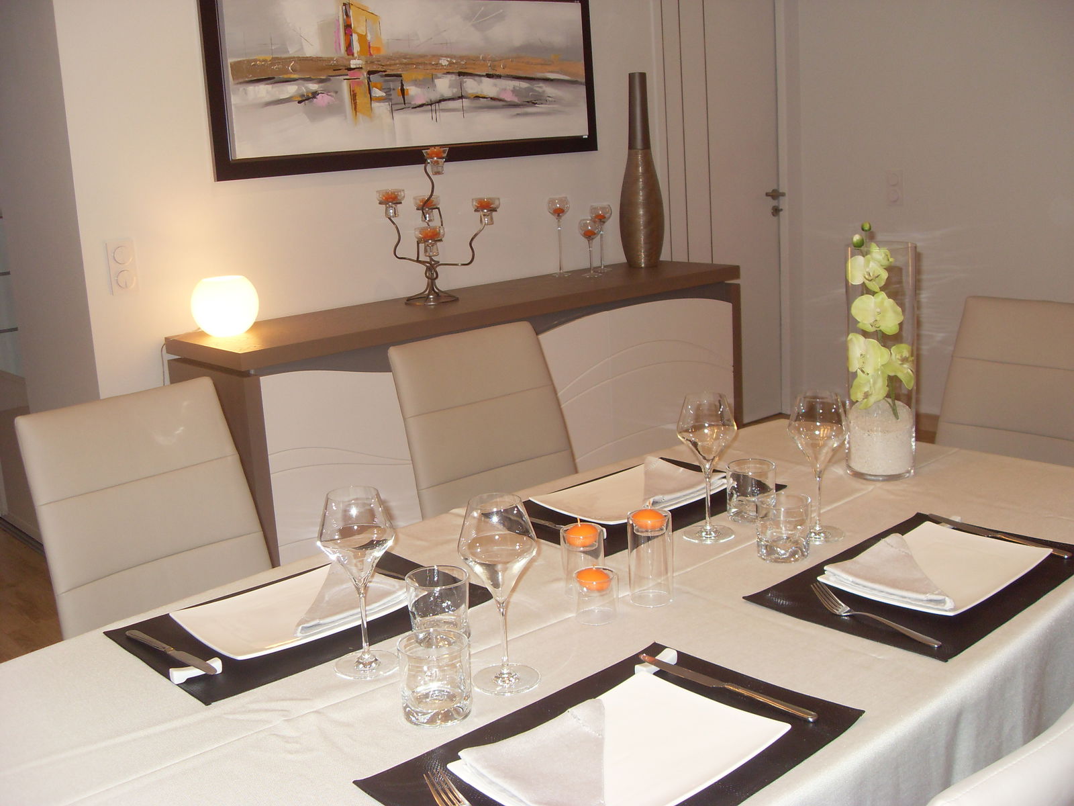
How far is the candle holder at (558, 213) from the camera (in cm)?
408.8
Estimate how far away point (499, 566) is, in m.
1.188
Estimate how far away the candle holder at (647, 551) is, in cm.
145.3
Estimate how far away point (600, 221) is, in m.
4.240
